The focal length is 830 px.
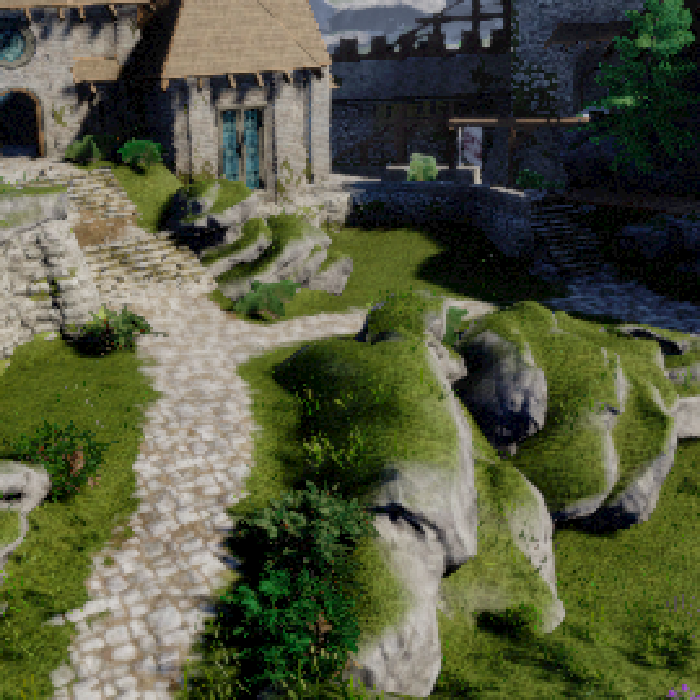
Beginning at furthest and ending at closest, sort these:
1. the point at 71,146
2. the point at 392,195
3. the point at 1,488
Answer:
the point at 392,195 > the point at 71,146 > the point at 1,488

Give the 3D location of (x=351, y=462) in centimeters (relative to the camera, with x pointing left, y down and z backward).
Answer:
(12, 199, -1618)

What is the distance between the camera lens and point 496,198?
3520 centimetres

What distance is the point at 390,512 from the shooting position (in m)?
15.5

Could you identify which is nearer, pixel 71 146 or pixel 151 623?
pixel 151 623

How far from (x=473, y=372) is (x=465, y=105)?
39.7 meters

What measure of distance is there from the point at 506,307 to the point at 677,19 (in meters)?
15.8

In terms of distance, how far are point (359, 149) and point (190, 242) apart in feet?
110

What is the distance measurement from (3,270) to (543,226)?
2139 cm

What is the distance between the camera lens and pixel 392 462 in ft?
52.9

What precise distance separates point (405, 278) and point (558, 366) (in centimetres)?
1045

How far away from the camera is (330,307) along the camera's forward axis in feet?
90.3

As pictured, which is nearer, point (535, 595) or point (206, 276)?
point (535, 595)

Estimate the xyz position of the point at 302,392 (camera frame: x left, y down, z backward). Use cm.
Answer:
(123, 89, -1959)

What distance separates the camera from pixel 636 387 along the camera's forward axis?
22.7m

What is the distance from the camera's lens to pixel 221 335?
78.5 feet

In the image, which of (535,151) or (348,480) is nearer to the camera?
(348,480)

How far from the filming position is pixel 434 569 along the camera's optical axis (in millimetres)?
15570

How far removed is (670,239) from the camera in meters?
31.7

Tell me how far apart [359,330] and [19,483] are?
43.5 ft

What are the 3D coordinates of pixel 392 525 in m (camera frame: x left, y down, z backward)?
(-0.57, 2.89, -15.31)

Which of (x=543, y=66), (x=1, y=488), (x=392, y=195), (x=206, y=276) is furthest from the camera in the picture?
(x=543, y=66)

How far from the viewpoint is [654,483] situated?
2049 centimetres
